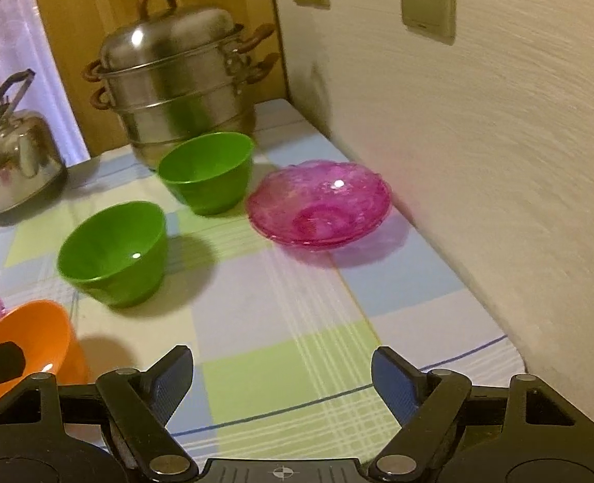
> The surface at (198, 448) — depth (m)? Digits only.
0.298
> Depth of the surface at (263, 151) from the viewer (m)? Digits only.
0.701
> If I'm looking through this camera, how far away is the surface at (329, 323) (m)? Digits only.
0.390
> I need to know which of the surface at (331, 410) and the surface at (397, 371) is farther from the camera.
surface at (331, 410)
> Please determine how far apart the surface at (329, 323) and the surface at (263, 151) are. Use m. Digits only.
0.410
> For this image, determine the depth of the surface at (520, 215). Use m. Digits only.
0.297
